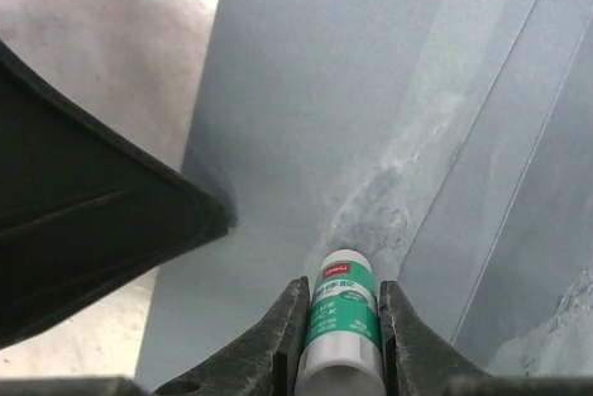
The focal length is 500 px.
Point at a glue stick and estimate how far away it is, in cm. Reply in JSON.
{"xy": [339, 392], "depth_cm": 10.1}
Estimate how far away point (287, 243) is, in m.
0.17
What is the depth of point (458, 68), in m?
0.16
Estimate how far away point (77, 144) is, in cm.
12.5
